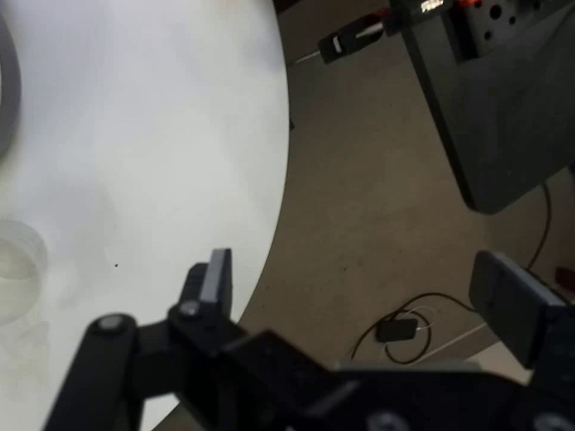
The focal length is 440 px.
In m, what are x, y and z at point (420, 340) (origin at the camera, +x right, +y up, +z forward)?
(0.507, -0.480, 1.705)

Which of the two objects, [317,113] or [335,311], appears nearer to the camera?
[317,113]

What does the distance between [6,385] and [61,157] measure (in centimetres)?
25.2

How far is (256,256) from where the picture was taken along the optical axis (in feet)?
1.688

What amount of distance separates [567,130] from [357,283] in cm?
110.1

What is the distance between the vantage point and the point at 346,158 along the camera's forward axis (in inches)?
57.58

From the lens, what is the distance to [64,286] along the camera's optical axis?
0.454 metres

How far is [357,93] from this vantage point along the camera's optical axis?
1.436 m

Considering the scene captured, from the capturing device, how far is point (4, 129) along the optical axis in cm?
36.7

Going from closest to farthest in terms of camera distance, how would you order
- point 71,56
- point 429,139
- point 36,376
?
1. point 71,56
2. point 36,376
3. point 429,139

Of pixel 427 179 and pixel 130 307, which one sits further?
pixel 427 179

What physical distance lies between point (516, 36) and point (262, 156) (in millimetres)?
293

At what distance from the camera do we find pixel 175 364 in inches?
4.37

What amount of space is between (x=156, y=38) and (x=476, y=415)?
44.2 centimetres

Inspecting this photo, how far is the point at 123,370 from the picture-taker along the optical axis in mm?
90

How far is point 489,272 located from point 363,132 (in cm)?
135.9

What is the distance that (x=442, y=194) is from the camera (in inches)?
63.56

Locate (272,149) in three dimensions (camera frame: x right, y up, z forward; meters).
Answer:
(-0.018, 0.075, 0.494)

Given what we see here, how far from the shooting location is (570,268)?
190.7cm

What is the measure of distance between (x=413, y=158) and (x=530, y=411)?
5.045 ft

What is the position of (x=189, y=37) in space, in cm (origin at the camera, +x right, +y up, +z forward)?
(-10.0, 18.1, 44.3)

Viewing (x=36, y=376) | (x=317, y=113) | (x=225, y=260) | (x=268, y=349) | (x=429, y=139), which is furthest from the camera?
(x=429, y=139)

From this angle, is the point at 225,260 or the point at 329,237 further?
the point at 329,237
